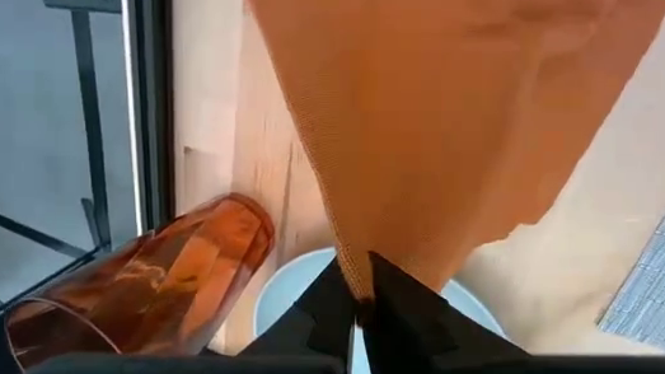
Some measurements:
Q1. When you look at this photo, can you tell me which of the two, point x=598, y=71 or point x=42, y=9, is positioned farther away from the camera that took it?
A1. point x=42, y=9

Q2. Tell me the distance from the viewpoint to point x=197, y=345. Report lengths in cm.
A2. around 22.9 cm

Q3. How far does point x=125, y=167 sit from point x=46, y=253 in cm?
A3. around 78.8 cm

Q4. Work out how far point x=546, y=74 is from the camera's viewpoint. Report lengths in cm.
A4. around 21.0 cm

